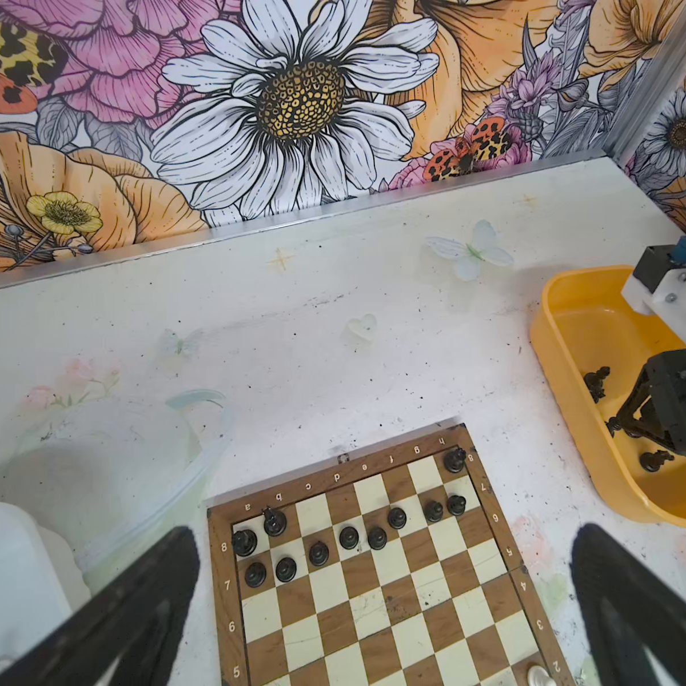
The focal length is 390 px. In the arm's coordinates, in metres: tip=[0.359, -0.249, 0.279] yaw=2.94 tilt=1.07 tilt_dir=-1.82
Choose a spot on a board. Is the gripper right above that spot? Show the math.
Board: pixel (425, 610)
Going straight down, the gripper lands at: (354, 596)
Gap right in the image ≈ 0.056 m
Gap up in the image ≈ -0.009 m
Image right, in the arm's axes = (cos(yaw), sin(yaw)) = (cos(2.94), sin(2.94)) = (-0.980, 0.200)
Image up, in the arm's axes = (-sin(yaw), cos(yaw)) = (-0.200, -0.980)
Move = gap right × image right + gap up × image up = 0.056 × (-0.980, 0.200) + (-0.009) × (-0.200, -0.980) = (-0.053, 0.020) m
New position = tip + move = (0.359, -0.249) + (-0.053, 0.020) = (0.306, -0.229) m
Distance to move = √((-0.053)² + 0.020²) = 0.057 m
Lined up (within 0.02 m)? 0.057 ≥ 0.02, so no
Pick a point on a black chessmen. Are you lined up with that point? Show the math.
Black chessmen: pixel (258, 573)
Going straight down, the gripper lands at: (354, 596)
Gap right in the image ≈ -0.073 m
Gap up in the image ≈ 0.015 m
Image right, in the arm's axes = (cos(yaw), sin(yaw)) = (cos(2.94), sin(2.94)) = (-0.980, 0.200)
Image up, in the arm's axes = (-sin(yaw), cos(yaw)) = (-0.200, -0.980)
Move = gap right × image right + gap up × image up = -0.073 × (-0.980, 0.200) + 0.015 × (-0.200, -0.980) = (0.069, -0.029) m
New position = tip + move = (0.359, -0.249) + (0.069, -0.029) = (0.428, -0.278) m
Distance to move = √(0.069² + (-0.029)²) = 0.075 m
Lined up (within 0.02 m)? 0.075 ≥ 0.02, so no
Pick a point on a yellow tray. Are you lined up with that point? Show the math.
Yellow tray: pixel (589, 332)
Going straight down, the gripper lands at: (354, 596)
Gap right in the image ≈ 0.273 m
Gap up in the image ≈ 0.250 m
Image right, in the arm's axes = (cos(yaw), sin(yaw)) = (cos(2.94), sin(2.94)) = (-0.980, 0.200)
Image up, in the arm's axes = (-sin(yaw), cos(yaw)) = (-0.200, -0.980)
Move = gap right × image right + gap up × image up = 0.273 × (-0.980, 0.200) + 0.250 × (-0.200, -0.980) = (-0.318, -0.190) m
New position = tip + move = (0.359, -0.249) + (-0.318, -0.190) = (0.041, -0.439) m
Distance to move = √((-0.318)² + (-0.190)²) = 0.370 m
Lined up (within 0.02 m)? 0.370 ≥ 0.02, so no
